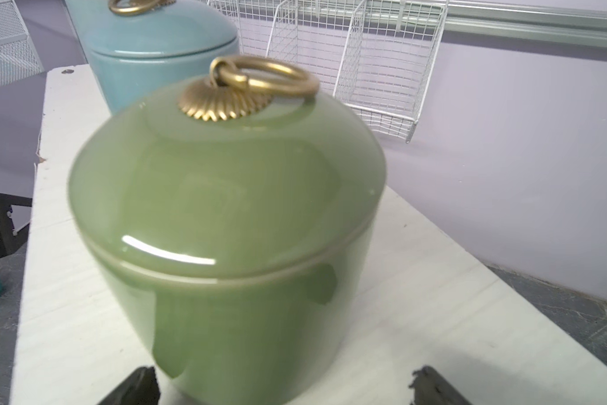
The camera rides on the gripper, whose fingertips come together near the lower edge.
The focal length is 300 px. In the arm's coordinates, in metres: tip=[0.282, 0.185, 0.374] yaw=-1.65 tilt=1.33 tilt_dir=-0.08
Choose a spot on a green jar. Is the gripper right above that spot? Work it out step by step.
Green jar: at (224, 214)
Where the gripper would land: (283, 397)
Gap right in the picture ~ -0.012 m
Gap up in the picture ~ 0.005 m
Picture right, in the arm's axes = (cos(yaw), sin(yaw)) = (cos(-1.65), sin(-1.65)) = (-0.079, -0.997)
Picture up, in the arm's axes = (-sin(yaw), cos(yaw)) = (0.997, -0.079)
Move = gap right * picture right + gap up * picture up = -0.012 * (-0.079, -0.997) + 0.005 * (0.997, -0.079) = (0.006, 0.012) m
New position = tip + move = (0.282, 0.185) + (0.006, 0.012) = (0.288, 0.197) m
Distance to move = sqrt(0.006**2 + 0.012**2) = 0.013 m
Lined up (within 0.02 m)? 0.013 < 0.02, so yes
